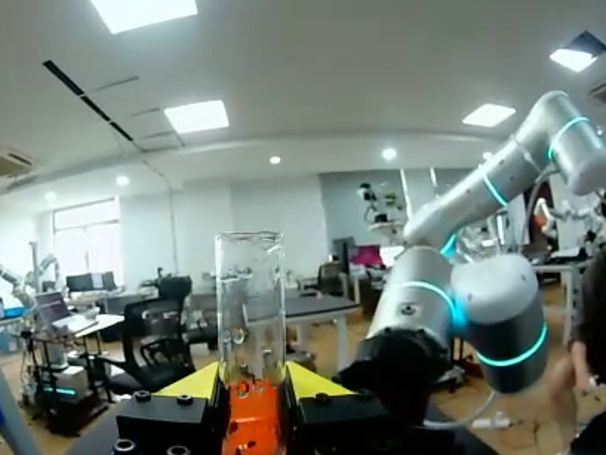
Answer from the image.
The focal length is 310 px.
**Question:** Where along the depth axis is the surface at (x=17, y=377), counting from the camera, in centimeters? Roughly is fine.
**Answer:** It's roughly 201 centimeters from the lens.

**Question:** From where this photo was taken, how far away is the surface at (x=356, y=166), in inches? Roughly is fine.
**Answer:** About 217 inches.

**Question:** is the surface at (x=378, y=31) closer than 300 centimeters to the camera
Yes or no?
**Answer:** yes

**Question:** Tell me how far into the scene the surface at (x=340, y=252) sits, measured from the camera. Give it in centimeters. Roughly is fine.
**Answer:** Somewhere near 543 centimeters.

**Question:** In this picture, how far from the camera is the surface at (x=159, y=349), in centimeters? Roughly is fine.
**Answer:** I'd say 170 centimeters.

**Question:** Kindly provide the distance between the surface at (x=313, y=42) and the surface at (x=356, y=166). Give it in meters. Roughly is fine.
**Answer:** 3.44 meters or so.

